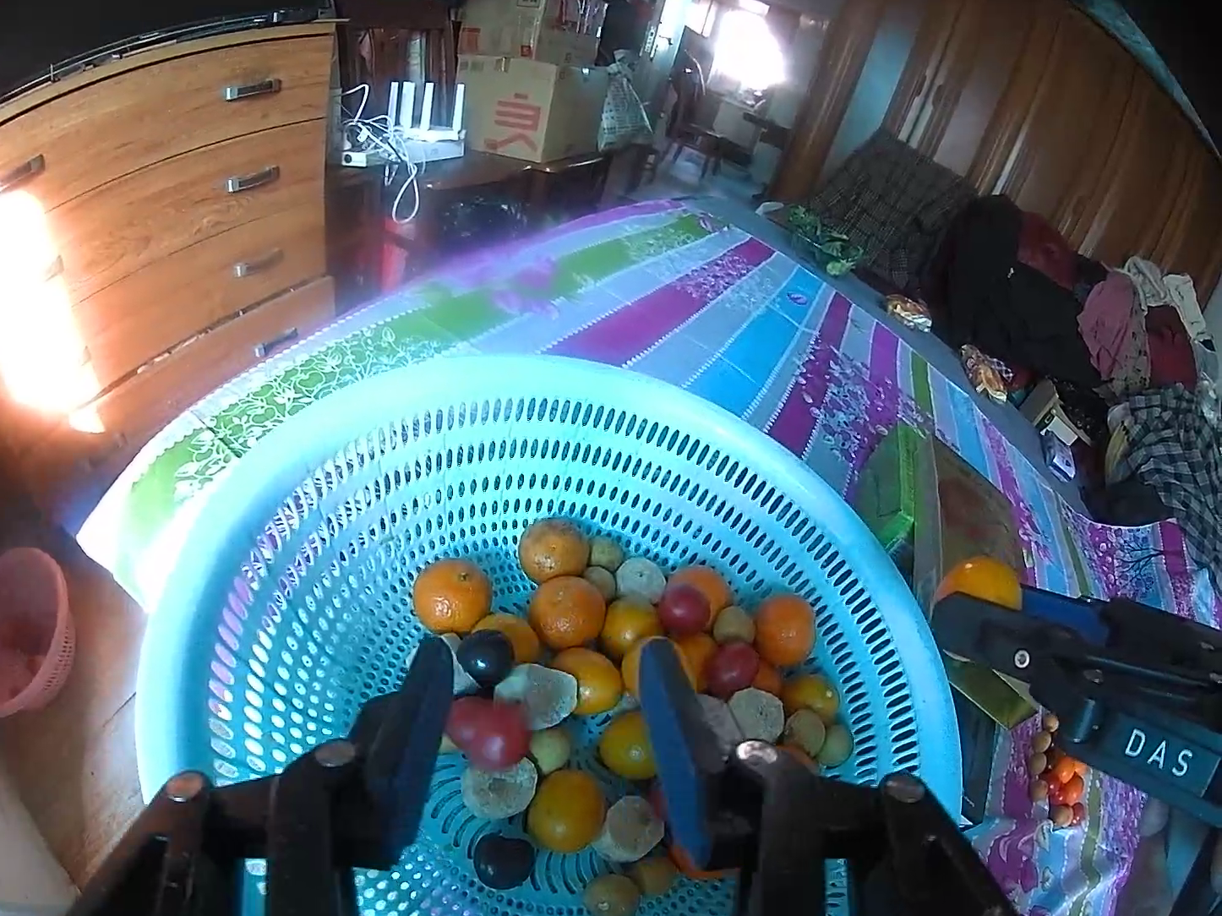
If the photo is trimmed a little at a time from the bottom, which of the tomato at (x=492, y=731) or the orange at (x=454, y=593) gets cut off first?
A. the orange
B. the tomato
B. the tomato
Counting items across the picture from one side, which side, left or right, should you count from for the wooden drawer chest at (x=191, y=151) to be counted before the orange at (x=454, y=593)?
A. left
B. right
A. left
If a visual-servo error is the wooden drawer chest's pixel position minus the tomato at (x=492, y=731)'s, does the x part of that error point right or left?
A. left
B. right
A. left
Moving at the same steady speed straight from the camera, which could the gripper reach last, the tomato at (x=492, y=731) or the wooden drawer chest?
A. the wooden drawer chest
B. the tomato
A. the wooden drawer chest
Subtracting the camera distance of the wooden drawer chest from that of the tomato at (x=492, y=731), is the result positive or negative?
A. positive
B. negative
B. negative
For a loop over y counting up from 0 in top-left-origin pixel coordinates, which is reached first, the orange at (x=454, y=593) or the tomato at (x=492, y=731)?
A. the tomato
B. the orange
B. the orange
